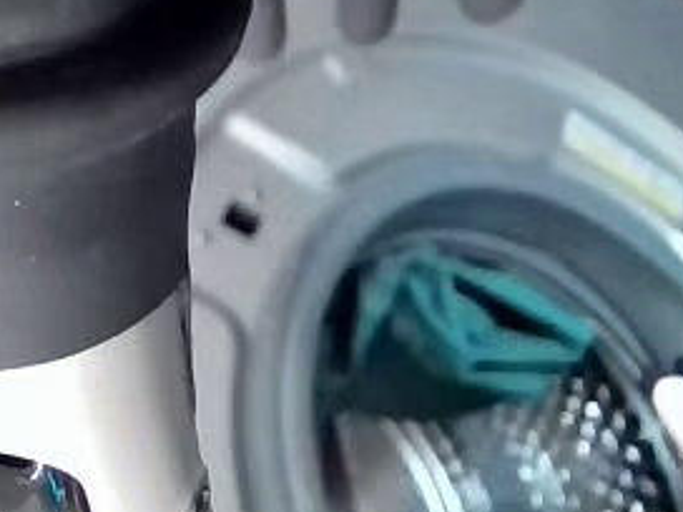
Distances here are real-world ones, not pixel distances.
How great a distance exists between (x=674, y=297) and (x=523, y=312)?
0.105 meters

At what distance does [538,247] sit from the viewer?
1.761ft

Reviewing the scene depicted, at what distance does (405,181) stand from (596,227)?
6.65 inches

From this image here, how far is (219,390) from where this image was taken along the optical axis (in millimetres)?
336

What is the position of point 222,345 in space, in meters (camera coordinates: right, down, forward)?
(-0.053, 0.039, 0.342)

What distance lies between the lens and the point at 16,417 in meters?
0.097

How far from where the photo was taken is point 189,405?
0.361ft

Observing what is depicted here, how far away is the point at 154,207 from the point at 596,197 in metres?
0.464

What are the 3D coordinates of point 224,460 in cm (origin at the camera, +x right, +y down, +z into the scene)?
(-4.9, 8.5, 32.9)

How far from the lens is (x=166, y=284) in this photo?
0.296 feet

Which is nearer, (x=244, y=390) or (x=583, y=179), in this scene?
(x=244, y=390)

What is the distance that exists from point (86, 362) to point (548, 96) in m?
0.439

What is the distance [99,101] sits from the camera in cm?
6.4

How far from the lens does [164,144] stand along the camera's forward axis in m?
0.075

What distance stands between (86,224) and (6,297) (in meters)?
0.014

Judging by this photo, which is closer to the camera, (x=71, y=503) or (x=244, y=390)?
(x=71, y=503)

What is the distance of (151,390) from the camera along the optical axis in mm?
100

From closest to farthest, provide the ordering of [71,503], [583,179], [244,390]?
1. [71,503]
2. [244,390]
3. [583,179]

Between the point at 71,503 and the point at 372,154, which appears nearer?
the point at 71,503

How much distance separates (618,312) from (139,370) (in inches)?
20.77

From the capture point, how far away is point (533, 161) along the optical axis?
47.7 cm

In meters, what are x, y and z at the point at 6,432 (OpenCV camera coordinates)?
(-0.042, 0.022, 0.099)

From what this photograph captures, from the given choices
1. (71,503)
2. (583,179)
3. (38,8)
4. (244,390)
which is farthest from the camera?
(583,179)
